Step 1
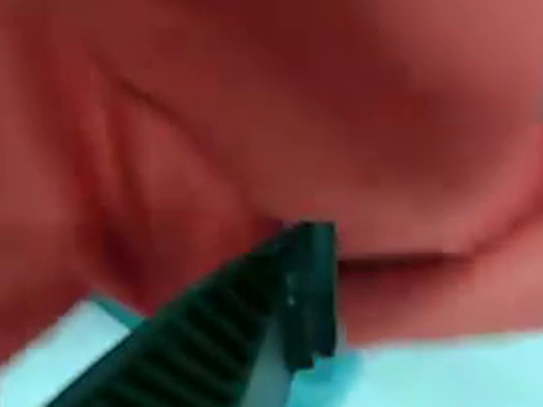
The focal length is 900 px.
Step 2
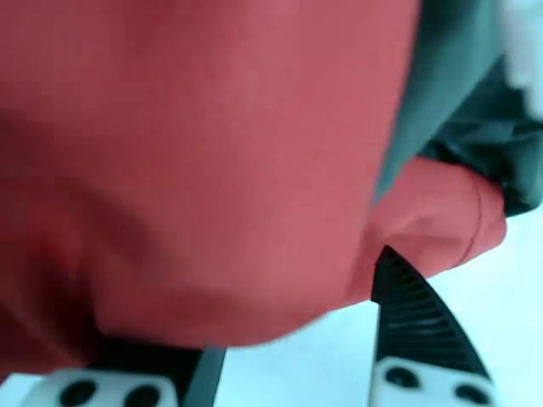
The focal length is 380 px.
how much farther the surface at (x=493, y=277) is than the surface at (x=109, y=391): 0.098 m.
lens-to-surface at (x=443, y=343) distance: 0.083 m.
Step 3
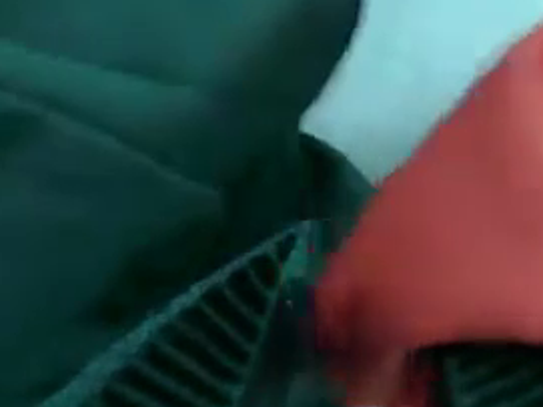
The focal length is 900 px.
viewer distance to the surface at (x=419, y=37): 0.183 m.
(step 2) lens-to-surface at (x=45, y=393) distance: 0.068 m.
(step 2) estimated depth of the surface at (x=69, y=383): 0.070 m.
